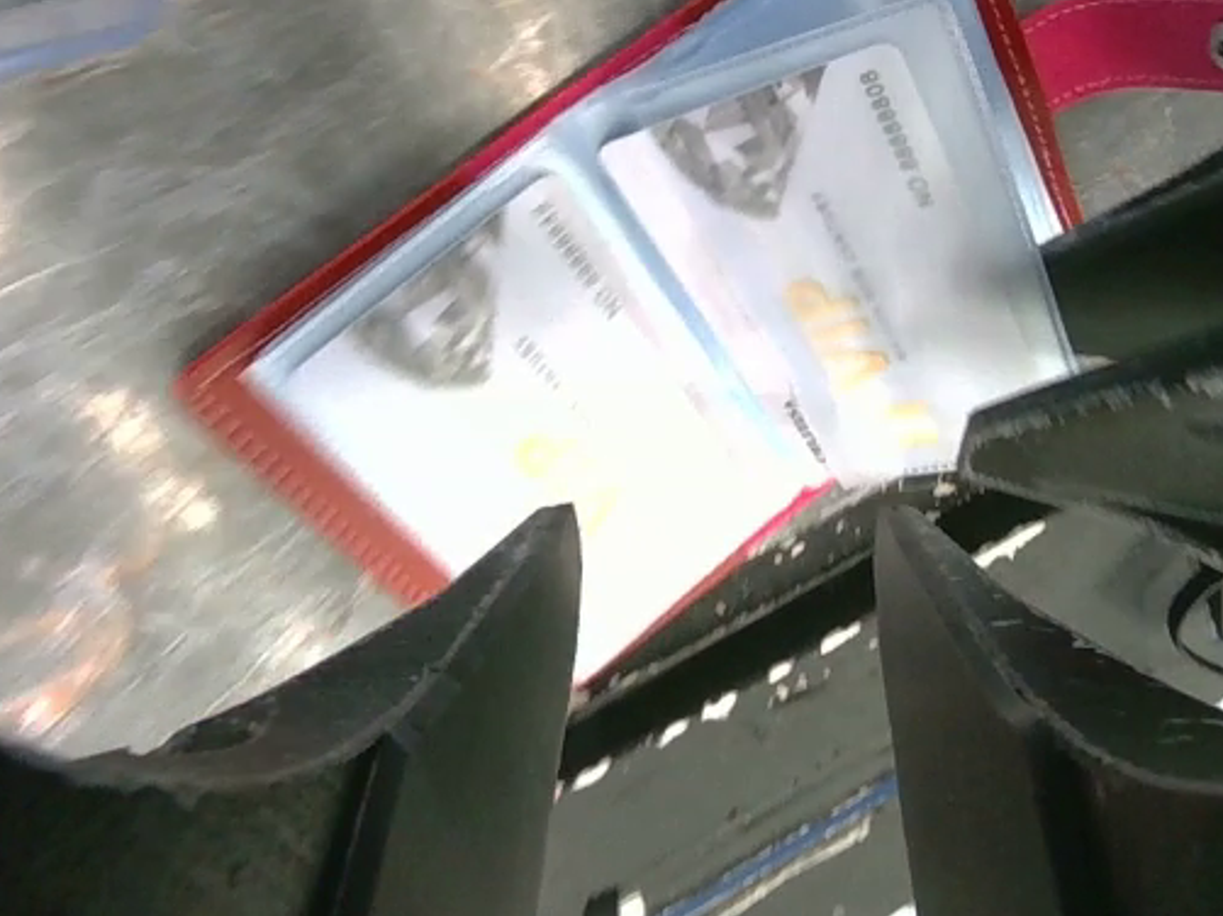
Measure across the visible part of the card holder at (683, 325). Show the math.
Real size ≈ 17.6 cm
Opposite edges: (364, 566), (1122, 2)
Apparent size = sqrt((1122 - 364)^2 + (566 - 2)^2) = 945 px
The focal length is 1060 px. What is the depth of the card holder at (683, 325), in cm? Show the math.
Distance = focal length * real size / apparent size = 1060 * 17.6 / 945 = 19.7 cm
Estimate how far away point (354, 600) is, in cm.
19.9
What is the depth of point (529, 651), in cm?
11.1
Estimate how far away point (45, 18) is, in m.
0.141
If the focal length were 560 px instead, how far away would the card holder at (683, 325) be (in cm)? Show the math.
Distance = focal length * real size / apparent size = 560 * 17.6 / 945 = 10.4 cm
